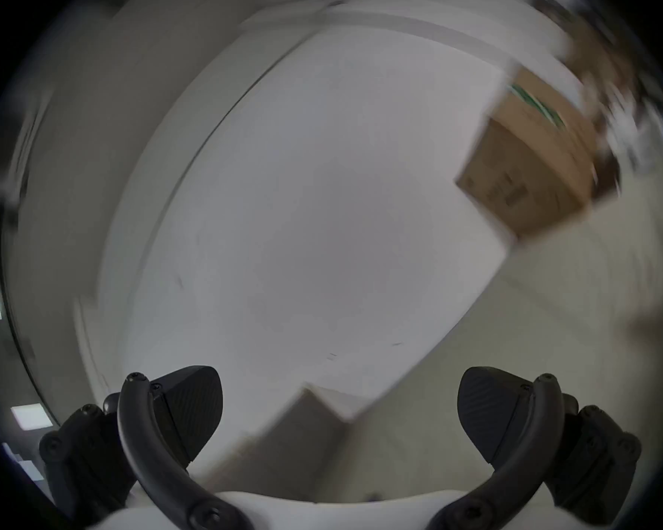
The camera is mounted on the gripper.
What's the extra depth of point (441, 210) beyond point (446, 430) in feet? Leave out the unit.
2.2

What's the extra depth of point (271, 339) beyond point (432, 333) in feet? Leave out the unit.
0.9

Need depth of point (272, 184) from the camera. (Unit: feet) Leave out the unit.
4.6

Give me the depth of point (356, 136). (Unit: feet) Leave out the unit.
4.1

What is the true 3D distance from point (441, 210) to point (320, 219) in feet? Leave out the unit.
2.4

Depth to point (320, 219), please. (Unit: feet) Leave out the unit.
4.2

what is distance between point (356, 136) and point (271, 339)
(Unit: feet) Leave out the unit.
4.8

I'm wondering how far point (272, 184) is from point (432, 333). (Unit: feet) Leave out the unit.
4.6

